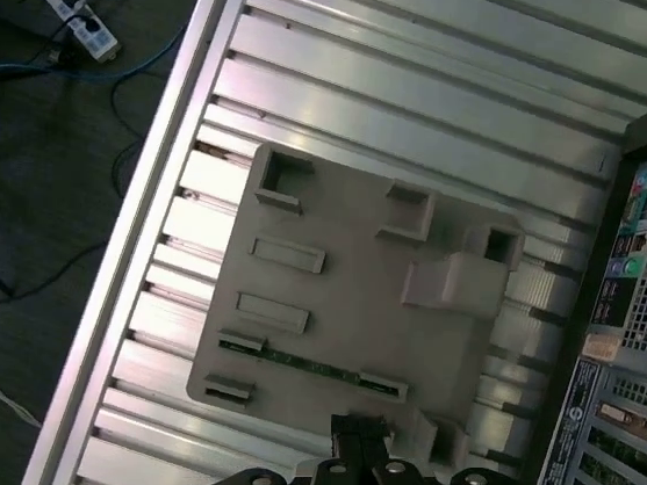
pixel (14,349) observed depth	46in
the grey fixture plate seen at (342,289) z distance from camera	14in
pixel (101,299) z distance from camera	14in
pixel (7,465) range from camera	45in
